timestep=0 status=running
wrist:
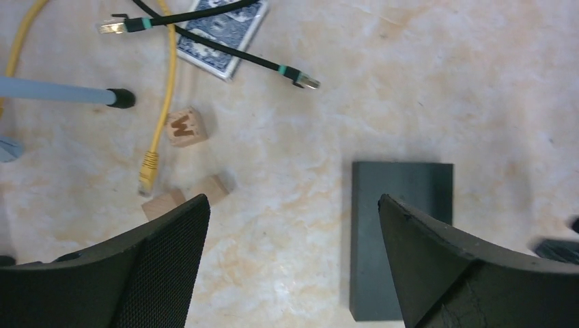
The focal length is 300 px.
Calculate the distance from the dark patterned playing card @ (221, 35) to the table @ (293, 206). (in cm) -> 18.7 centimeters
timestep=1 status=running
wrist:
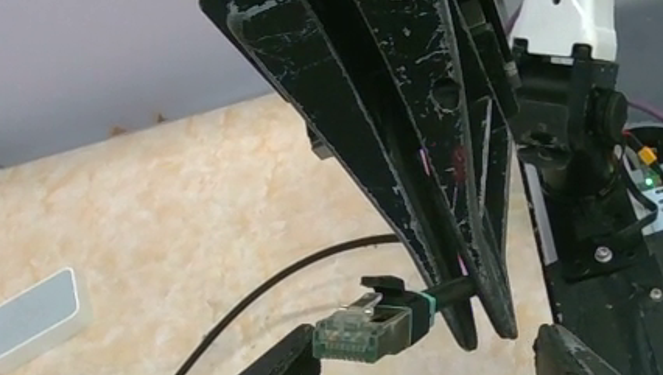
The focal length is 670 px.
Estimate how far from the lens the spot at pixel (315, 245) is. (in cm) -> 64.8 centimeters
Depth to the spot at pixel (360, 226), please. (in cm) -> 64.0 centimeters
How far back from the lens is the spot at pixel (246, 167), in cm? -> 75.8 centimeters
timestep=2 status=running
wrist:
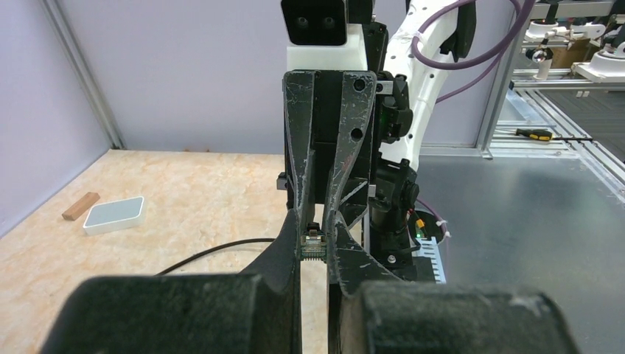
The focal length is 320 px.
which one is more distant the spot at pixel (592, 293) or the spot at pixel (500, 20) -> The spot at pixel (500, 20)
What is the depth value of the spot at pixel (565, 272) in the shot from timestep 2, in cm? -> 50.4 centimeters
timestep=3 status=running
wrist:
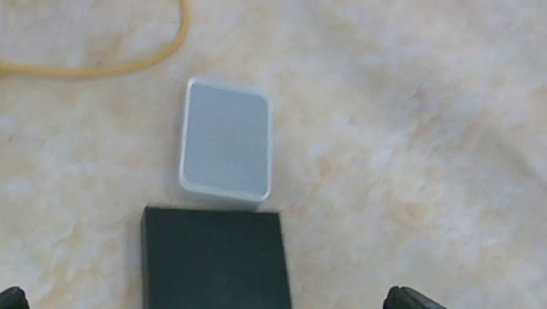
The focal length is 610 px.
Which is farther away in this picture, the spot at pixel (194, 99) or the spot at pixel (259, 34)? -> The spot at pixel (259, 34)
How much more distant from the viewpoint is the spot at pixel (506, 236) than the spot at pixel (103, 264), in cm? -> 12.7 centimeters
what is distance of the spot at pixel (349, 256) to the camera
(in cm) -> 47.7 centimeters
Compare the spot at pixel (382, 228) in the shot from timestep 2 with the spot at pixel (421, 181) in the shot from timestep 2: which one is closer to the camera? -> The spot at pixel (382, 228) in the shot from timestep 2
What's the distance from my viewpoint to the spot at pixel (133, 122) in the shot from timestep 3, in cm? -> 48.3 centimeters
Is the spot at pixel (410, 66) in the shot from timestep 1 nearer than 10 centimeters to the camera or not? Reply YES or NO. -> NO
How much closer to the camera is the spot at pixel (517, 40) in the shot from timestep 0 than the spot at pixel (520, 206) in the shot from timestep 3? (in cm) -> 23.3 centimeters
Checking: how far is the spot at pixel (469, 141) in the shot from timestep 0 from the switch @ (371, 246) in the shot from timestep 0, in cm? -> 16.2 centimeters
